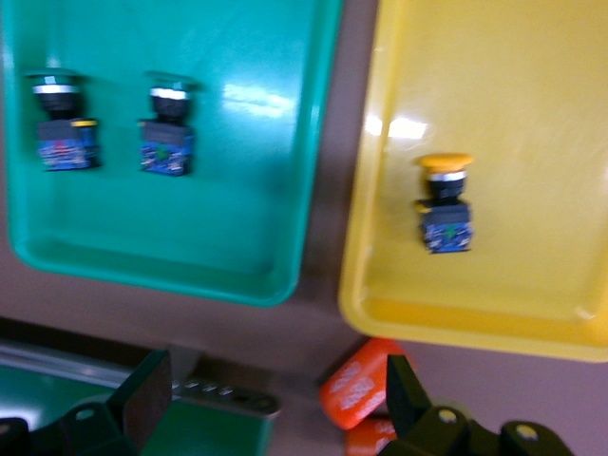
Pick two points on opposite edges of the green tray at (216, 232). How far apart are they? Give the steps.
Real span ≈ 25.6 cm
Edge pixels: (7, 152), (315, 152)
Span in the image = 315 - 7 = 308 px
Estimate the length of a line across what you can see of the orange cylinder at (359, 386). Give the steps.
Real span ≈ 9.1 cm
Edge pixels: (329, 417), (399, 346)
Span in the image = √((399 - 329)² + (417 - 346)²) = 100 px
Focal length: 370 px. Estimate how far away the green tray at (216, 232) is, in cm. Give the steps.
Depth = focal length × real span / span in the image = 370 × 25.6 / 308 = 30.8 cm
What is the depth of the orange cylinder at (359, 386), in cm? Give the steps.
Depth = focal length × real span / span in the image = 370 × 9.1 / 100 = 33.7 cm
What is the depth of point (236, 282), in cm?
33.2
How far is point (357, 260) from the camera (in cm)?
30.9
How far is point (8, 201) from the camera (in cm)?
31.3
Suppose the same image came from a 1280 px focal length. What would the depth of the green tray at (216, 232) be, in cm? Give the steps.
Depth = focal length × real span / span in the image = 1280 × 25.6 / 308 = 106.4 cm
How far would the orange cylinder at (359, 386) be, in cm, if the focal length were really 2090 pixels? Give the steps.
Depth = focal length × real span / span in the image = 2090 × 9.1 / 100 = 190.2 cm
